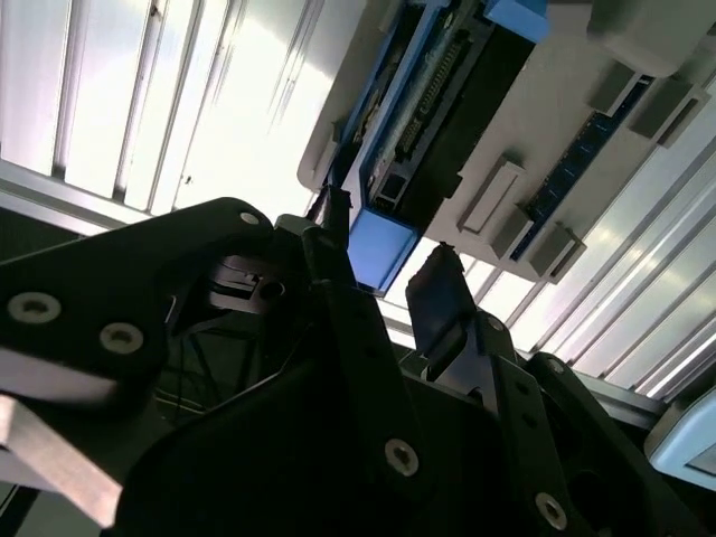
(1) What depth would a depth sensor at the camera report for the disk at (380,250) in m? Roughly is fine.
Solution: Looks like 0.15 m.
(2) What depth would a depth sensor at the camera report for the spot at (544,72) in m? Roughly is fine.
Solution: Looks like 0.27 m.
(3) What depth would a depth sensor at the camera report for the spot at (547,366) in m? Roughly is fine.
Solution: Looks like 0.11 m.
